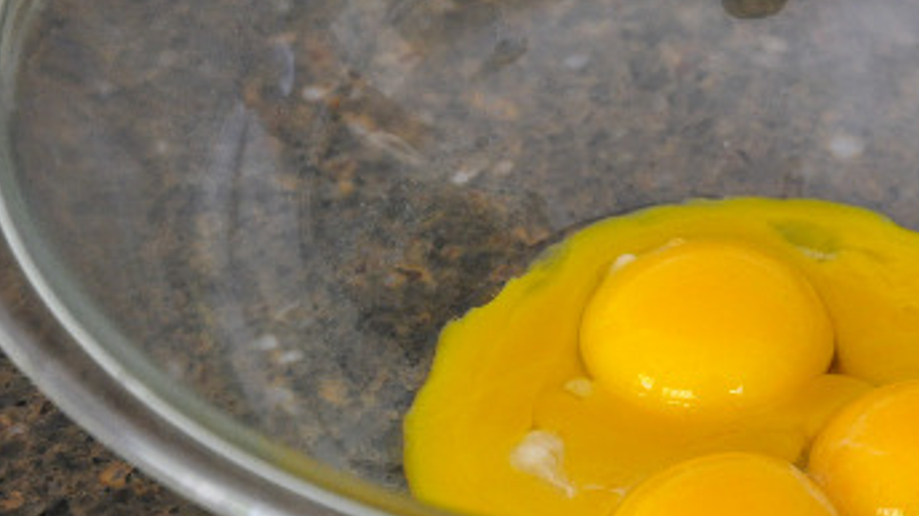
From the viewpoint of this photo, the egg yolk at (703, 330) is 48 centimeters away.
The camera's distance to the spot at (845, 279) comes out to 51 centimeters.
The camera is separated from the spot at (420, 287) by 51 centimeters.
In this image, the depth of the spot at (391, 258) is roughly 51 centimeters.
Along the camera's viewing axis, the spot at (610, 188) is 53 centimeters out.
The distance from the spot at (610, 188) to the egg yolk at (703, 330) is 6 centimeters.
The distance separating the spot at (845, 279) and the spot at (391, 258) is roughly 8 centimeters.
